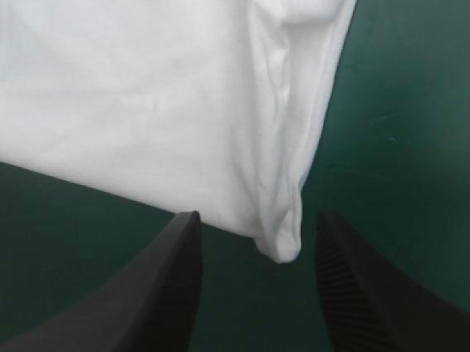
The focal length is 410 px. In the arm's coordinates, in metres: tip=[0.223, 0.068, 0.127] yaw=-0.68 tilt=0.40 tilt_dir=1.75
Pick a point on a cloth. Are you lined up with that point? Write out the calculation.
Cloth: at (160, 80)
Going straight down, the gripper lands at: (287, 203)
Offset right in the image ≈ -0.058 m
Offset up in the image ≈ 0.048 m
Image right, in the arm's axes = (cos(yaw), sin(yaw)) = (cos(-0.68), sin(-0.68)) = (0.778, -0.629)
Image up, in the arm's axes = (-sin(yaw), cos(yaw)) = (0.629, 0.778)
Move = offset right × image right + offset up × image up = -0.058 × (0.778, -0.629) + 0.048 × (0.629, 0.778) = (-0.015, 0.074) m
Goal = tip + move = (0.223, 0.068) + (-0.015, 0.074) = (0.208, 0.142) m
Distance to move = √((-0.015)² + 0.074²) = 0.076 m
Lined up (within 0.02 m)? 0.076 ≥ 0.02, so no
